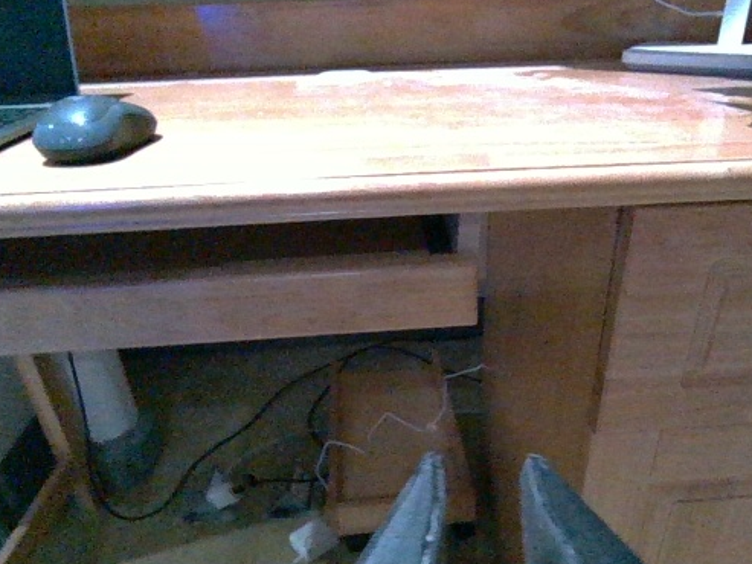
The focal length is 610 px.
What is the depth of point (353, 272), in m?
0.38
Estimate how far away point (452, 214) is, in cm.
39.7
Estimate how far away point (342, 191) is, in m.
0.35
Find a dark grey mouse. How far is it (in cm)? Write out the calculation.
Position in the image: (83, 128)
Endpoints: (94, 96), (94, 160)
Size in the image = 160 - 96 = 64 px
True size: about 4.4 cm
Depth = focal length * true size / size in the image = 610 * 4.4 / 64 = 41.9 cm
